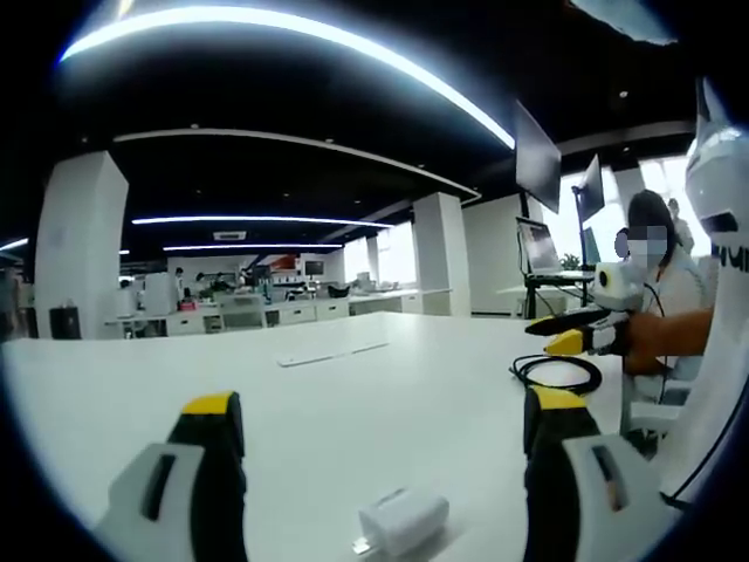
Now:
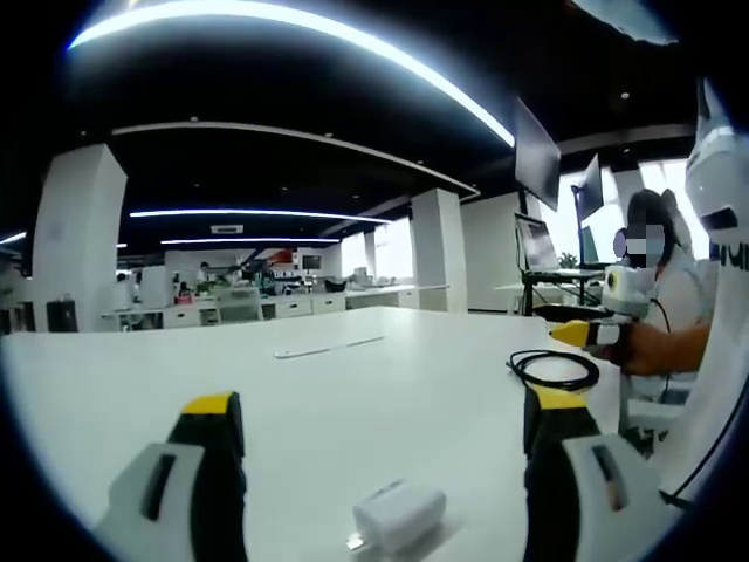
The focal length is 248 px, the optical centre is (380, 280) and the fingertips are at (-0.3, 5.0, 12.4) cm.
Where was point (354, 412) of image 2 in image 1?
[358, 420]
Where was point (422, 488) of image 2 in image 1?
[425, 494]
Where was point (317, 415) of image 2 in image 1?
[322, 422]
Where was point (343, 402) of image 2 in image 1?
[348, 409]
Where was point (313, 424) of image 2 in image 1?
[318, 432]
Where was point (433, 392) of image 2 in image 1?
[437, 399]
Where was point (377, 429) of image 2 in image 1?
[381, 436]
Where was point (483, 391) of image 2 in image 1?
[486, 397]
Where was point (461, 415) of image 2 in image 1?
[464, 420]
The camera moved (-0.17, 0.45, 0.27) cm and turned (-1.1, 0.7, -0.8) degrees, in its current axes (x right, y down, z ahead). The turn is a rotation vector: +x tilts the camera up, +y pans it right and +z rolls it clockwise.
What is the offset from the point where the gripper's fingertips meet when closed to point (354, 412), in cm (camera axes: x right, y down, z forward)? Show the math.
In image 1: (358, 420)
Lens distortion: too large to triangulate
Estimated depth ≈ 27.5 cm
Right of the camera ≈ -3.2 cm
Down from the camera ≈ 16.4 cm
Offset = (right, down, depth) − fingertips = (-3.2, 16.4, 27.5) − (-0.3, 5.0, 12.4) = (-2.9, 11.4, 15.1) cm
Is that point where the fingertips would close? no
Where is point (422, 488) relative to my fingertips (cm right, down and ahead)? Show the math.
In image 1: (425, 494)
Lens distortion: too large to triangulate
Estimated depth ≈ 13.9 cm
Right of the camera ≈ 3.3 cm
Down from the camera ≈ 16.1 cm
Offset = (right, down, depth) − fingertips = (3.3, 16.1, 13.9) − (-0.3, 5.0, 12.4) = (3.6, 11.1, 1.5) cm
Is that point where the fingertips would close? no
